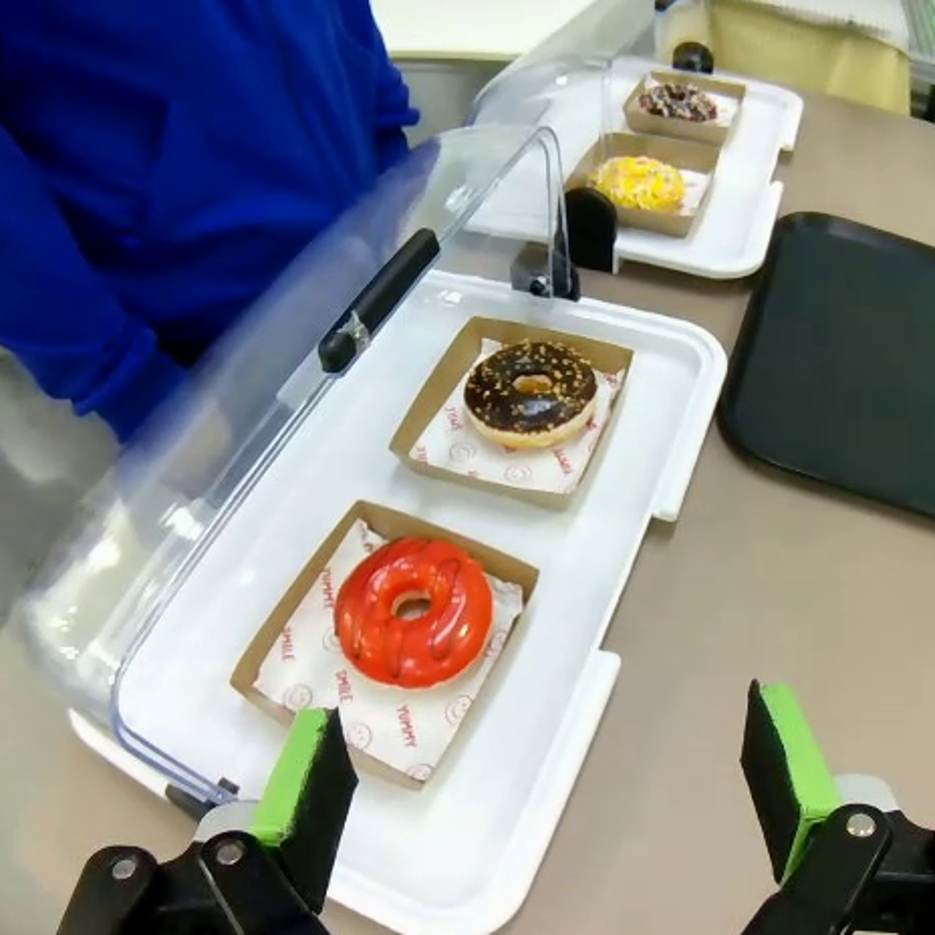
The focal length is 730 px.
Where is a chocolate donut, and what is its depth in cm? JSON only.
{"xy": [526, 393], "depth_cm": 50.1}
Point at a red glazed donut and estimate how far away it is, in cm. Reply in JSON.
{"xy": [397, 649], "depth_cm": 38.9}
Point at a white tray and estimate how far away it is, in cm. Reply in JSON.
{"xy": [438, 861], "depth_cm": 34.8}
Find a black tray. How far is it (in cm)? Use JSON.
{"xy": [881, 371], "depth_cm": 53.2}
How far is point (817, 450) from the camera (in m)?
0.492
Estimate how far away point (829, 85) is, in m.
0.940
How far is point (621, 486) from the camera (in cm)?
48.3
